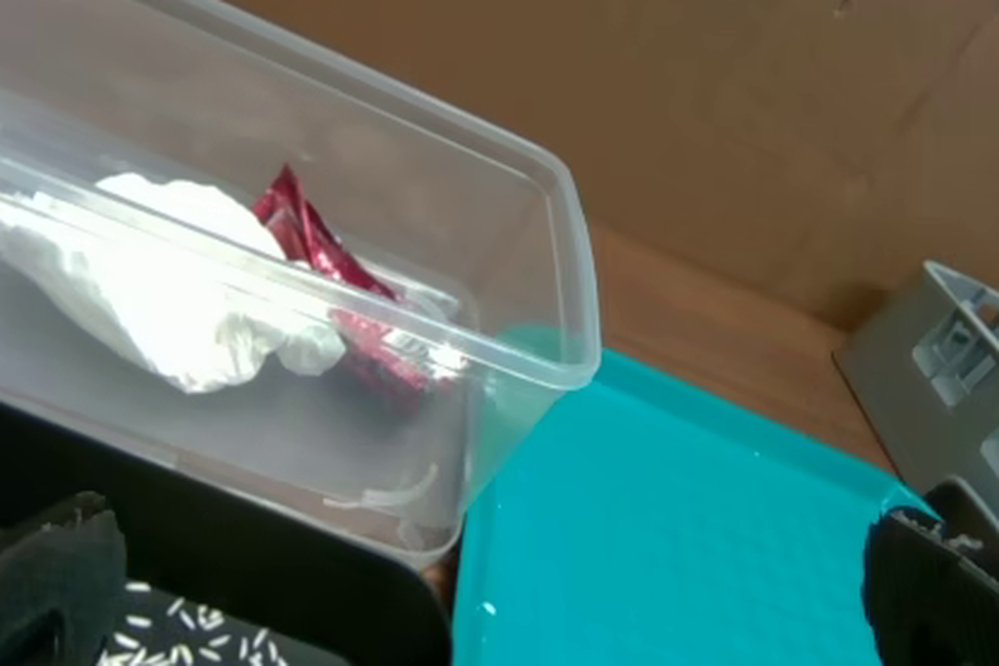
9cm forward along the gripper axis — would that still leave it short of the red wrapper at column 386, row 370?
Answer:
Yep
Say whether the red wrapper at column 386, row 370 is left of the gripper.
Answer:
Yep
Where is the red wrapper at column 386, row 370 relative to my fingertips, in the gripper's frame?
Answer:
Left 3.5cm, down 6.8cm and forward 13.8cm
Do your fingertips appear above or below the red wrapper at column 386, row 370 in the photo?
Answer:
Below
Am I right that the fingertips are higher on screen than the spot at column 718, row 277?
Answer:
Nope
